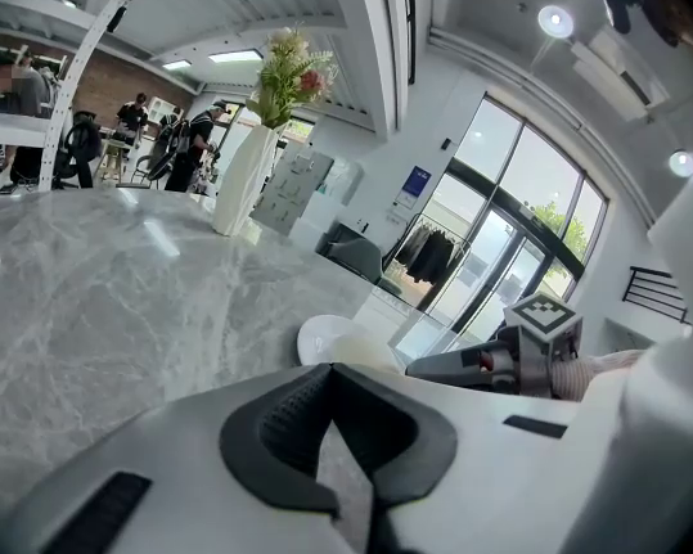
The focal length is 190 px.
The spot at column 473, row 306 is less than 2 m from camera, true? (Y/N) N.
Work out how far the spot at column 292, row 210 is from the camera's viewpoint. It's about 2.89 m away.
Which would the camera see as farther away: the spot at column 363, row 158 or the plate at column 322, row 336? The spot at column 363, row 158, it's more distant.
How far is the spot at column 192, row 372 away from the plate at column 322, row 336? 0.15 m
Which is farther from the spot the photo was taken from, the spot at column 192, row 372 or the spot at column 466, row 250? The spot at column 466, row 250 lies farther out.
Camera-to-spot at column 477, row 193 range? Maybe 2.89 m.
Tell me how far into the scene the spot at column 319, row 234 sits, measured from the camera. Depth: 2.81 m.
